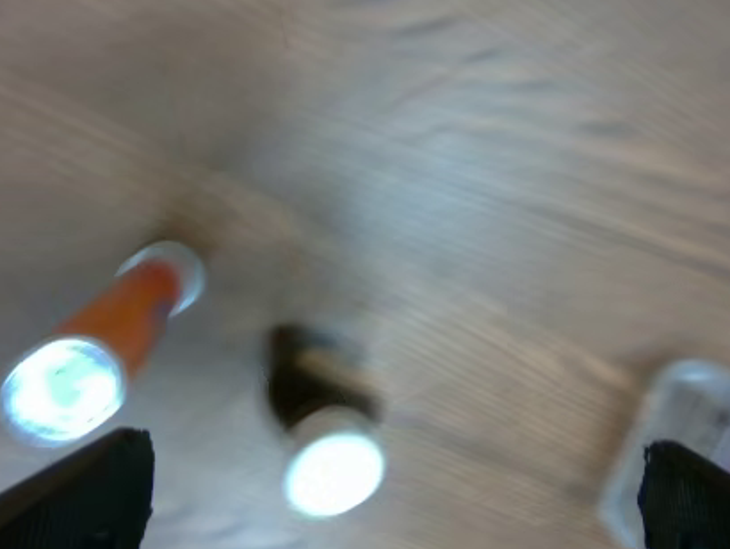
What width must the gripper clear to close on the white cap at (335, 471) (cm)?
Around 3 centimetres
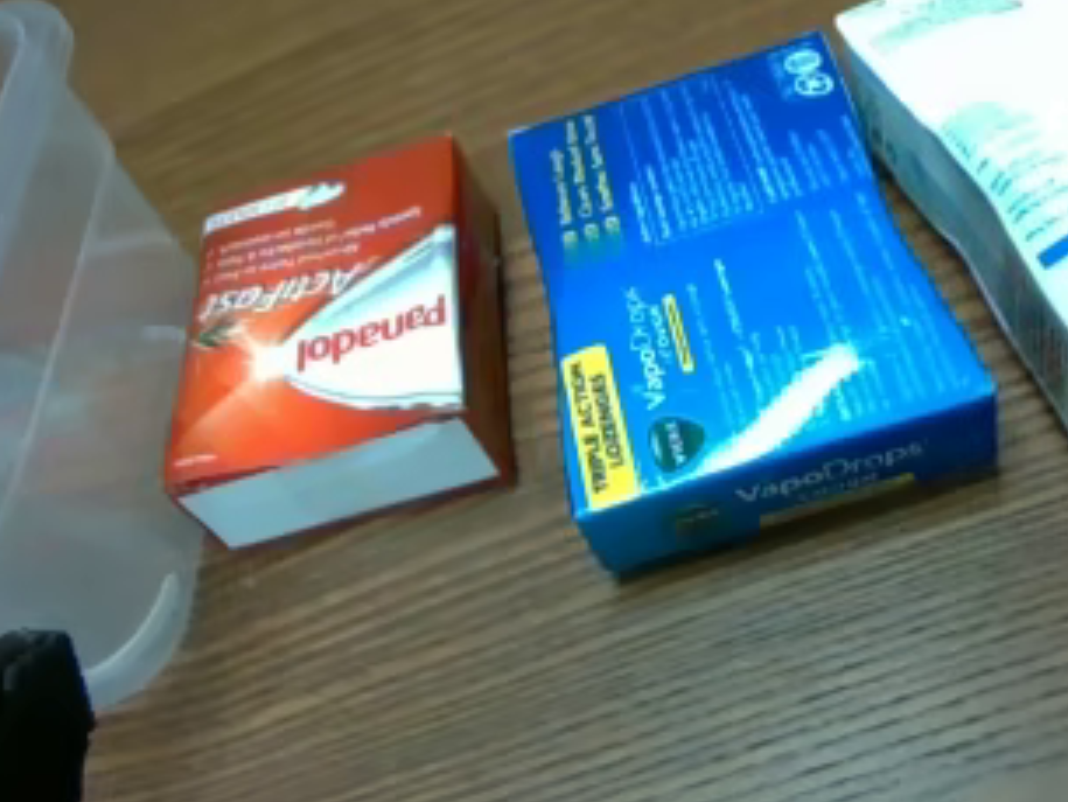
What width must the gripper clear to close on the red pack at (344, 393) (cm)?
Around 7 centimetres
